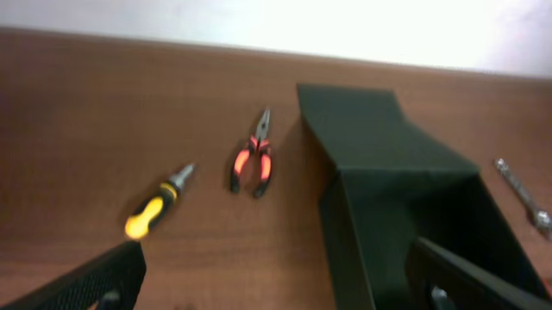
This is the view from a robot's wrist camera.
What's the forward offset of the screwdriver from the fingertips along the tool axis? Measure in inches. 7.0 inches forward.
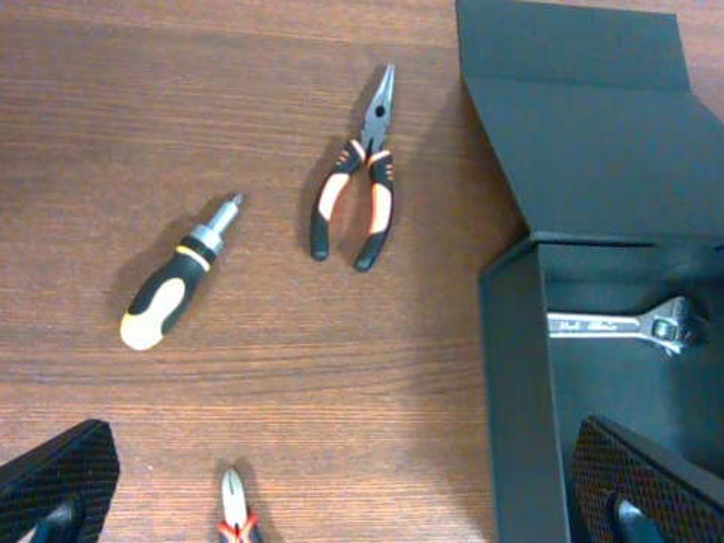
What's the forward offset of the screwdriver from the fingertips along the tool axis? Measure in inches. 7.2 inches forward.
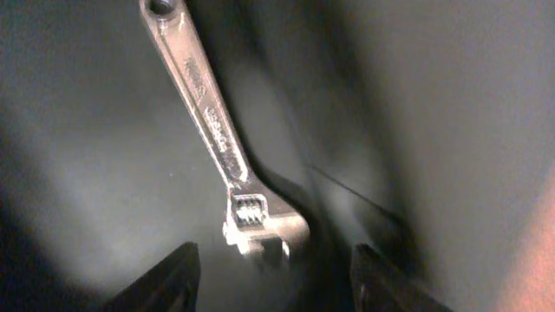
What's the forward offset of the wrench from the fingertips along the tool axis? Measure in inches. 1.9 inches forward.
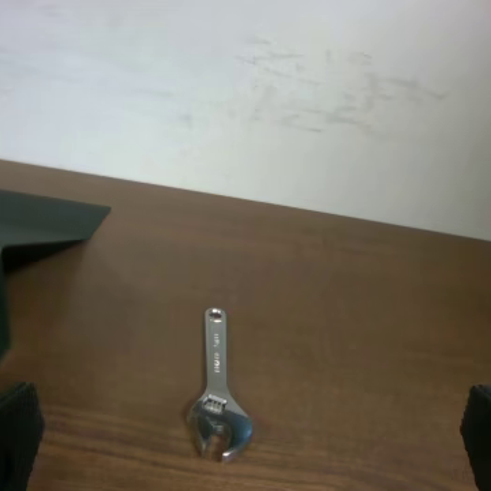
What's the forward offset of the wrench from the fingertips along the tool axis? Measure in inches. 5.6 inches forward.
